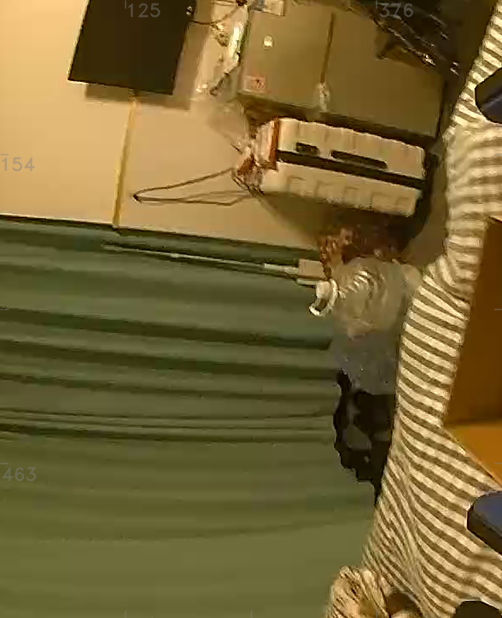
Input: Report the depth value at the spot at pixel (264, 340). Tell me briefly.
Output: The depth of the spot at pixel (264, 340) is 8.0ft.
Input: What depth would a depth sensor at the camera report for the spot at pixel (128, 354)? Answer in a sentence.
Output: The range from the camera to the spot at pixel (128, 354) is 7.7ft.
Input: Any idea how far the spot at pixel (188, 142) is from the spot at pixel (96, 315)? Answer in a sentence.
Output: The actual distance between the spot at pixel (188, 142) and the spot at pixel (96, 315) is close to 2.7ft.
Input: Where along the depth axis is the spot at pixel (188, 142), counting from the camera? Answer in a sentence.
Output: The z-distance from the camera to the spot at pixel (188, 142) is 6.9ft.
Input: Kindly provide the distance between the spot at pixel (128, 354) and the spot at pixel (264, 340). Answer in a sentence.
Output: The direct distance between the spot at pixel (128, 354) and the spot at pixel (264, 340) works out to 2.1ft.
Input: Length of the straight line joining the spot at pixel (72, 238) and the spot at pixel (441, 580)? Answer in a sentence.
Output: distance from the spot at pixel (72, 238) to the spot at pixel (441, 580) is roughly 6.6ft
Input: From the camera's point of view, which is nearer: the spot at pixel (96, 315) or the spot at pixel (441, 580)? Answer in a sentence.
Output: Of the spot at pixel (96, 315) and the spot at pixel (441, 580), the lower depth value goes to the spot at pixel (441, 580).
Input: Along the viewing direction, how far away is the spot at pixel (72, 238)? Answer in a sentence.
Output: Seen from the camera, the spot at pixel (72, 238) lies at a depth of 7.2ft.
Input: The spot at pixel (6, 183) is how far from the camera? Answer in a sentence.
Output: The distance from the camera to the spot at pixel (6, 183) is 6.7ft.
